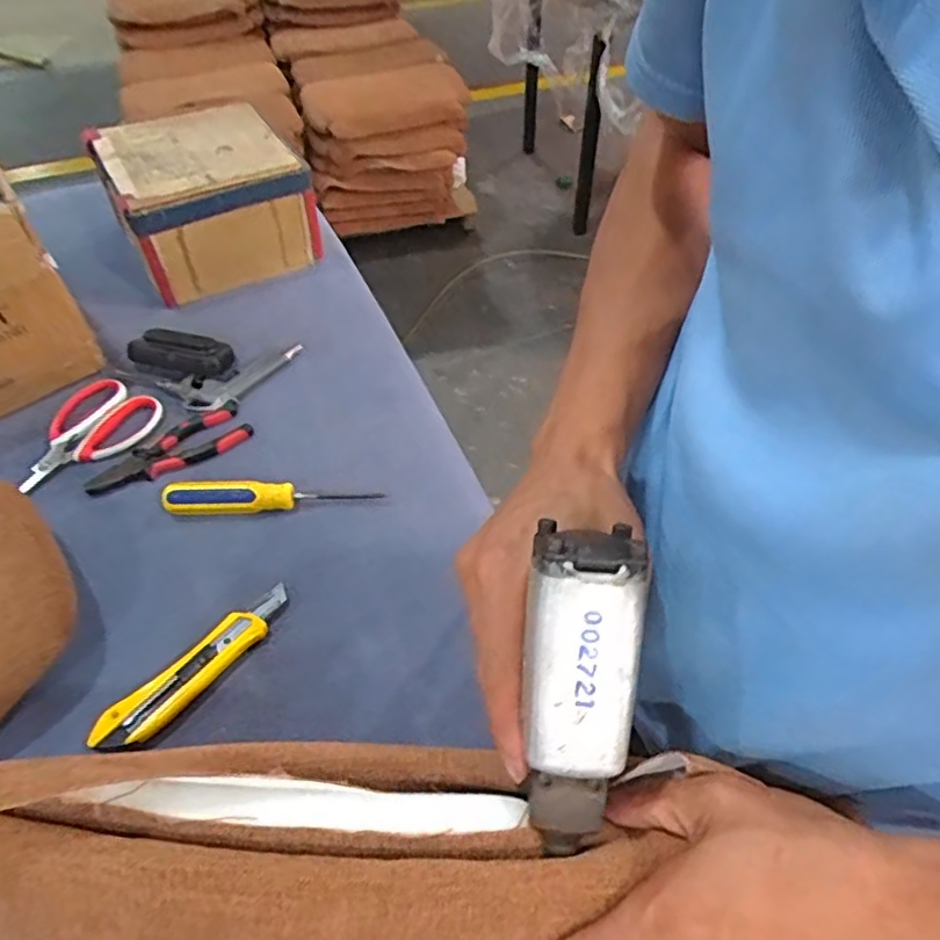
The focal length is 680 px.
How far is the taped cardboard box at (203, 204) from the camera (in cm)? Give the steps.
Opposite edges: (119, 223), (307, 165)
Physical span across the view ≈ 25.0 cm
Span in pixels = √((307 - 119)² + (223 - 165)²) = 197 px
Depth = focal length · physical span / span in pixels = 680 · 25.0 / 197 = 86.3 cm
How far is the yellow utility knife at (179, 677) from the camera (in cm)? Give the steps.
Opposite edges: (89, 749), (288, 593)
Physical span across the view ≈ 19.5 cm
Span in pixels = √((288 - 89)² + (749 - 593)²) = 253 px
Depth = focal length · physical span / span in pixels = 680 · 19.5 / 253 = 52.4 cm
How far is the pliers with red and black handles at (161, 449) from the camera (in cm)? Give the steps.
Opposite edges: (84, 490), (237, 413)
Physical span across the view ≈ 16.8 cm
Span in pixels = √((237 - 84)² + (490 - 413)²) = 171 px
Depth = focal length · physical span / span in pixels = 680 · 16.8 / 171 = 66.8 cm
